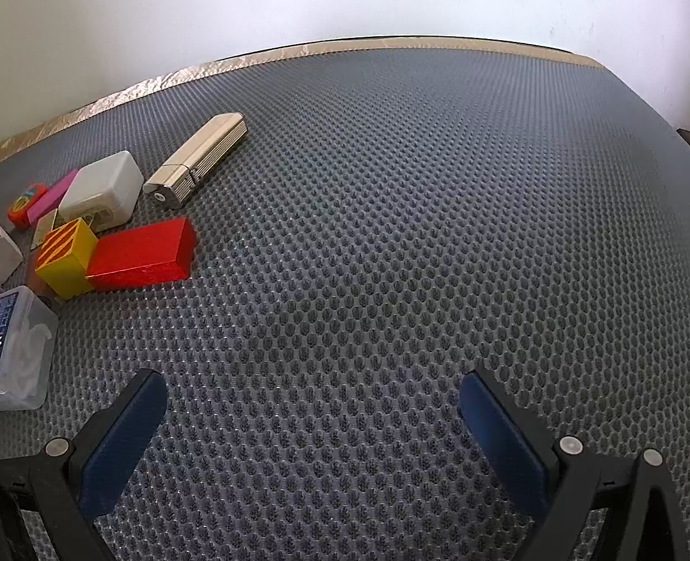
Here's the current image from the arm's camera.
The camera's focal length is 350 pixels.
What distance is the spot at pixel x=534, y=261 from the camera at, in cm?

14.5 centimeters

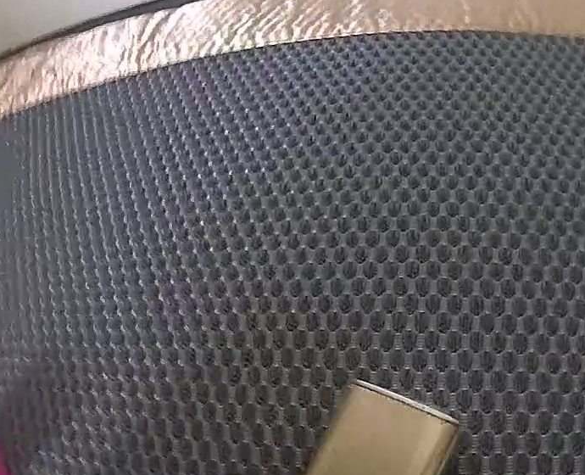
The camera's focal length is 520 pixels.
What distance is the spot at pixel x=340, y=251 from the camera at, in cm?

17.6 centimeters

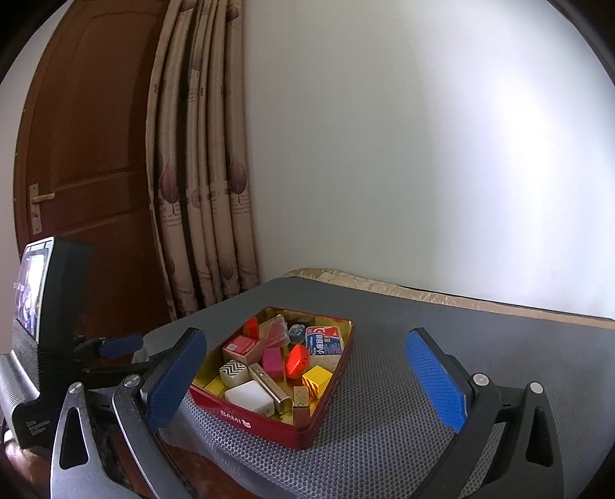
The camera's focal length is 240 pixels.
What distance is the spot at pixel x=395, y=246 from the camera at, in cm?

65.1 centimeters

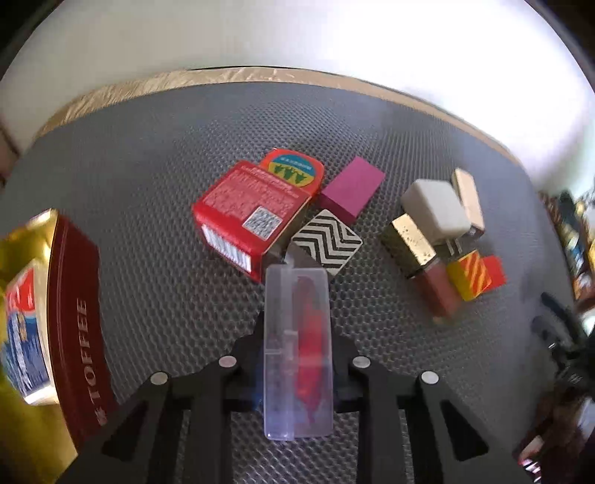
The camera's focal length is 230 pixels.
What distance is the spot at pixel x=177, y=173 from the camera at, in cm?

15.9 centimeters

